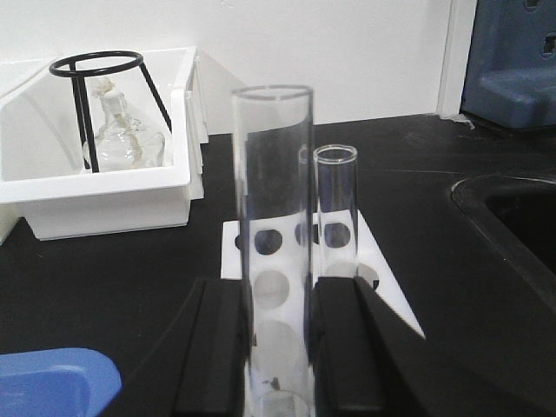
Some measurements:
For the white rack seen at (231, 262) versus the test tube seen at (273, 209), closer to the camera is the test tube.
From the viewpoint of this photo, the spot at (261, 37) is 517 mm away.
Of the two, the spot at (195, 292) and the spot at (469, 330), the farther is the spot at (469, 330).
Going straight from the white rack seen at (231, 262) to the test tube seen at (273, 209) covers 248 mm.
